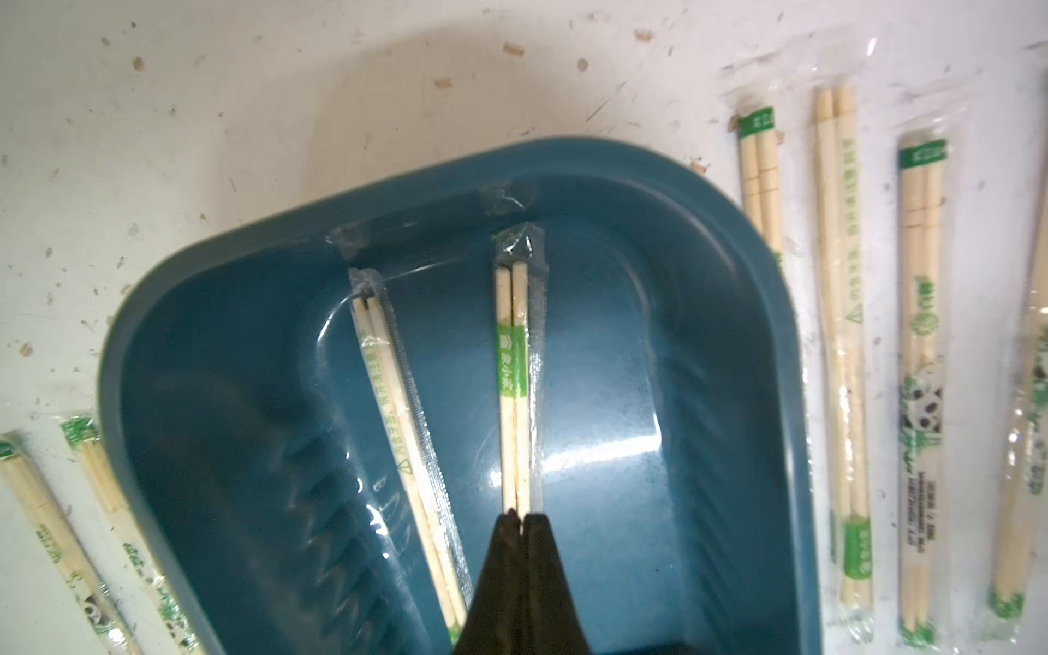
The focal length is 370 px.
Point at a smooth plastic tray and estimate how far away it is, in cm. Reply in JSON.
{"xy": [245, 438], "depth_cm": 11.8}
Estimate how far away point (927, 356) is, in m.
0.135
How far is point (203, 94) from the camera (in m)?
0.130
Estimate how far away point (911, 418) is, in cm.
14.1
